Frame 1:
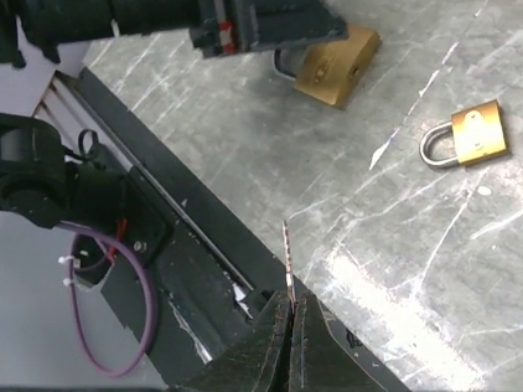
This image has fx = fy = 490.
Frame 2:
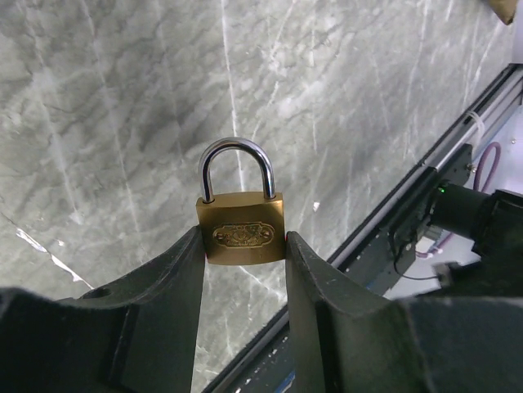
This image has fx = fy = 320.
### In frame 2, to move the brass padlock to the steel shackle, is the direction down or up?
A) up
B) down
A)

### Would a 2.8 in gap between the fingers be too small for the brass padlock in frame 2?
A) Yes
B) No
B)

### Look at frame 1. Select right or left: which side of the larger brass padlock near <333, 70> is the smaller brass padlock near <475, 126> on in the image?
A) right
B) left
A)

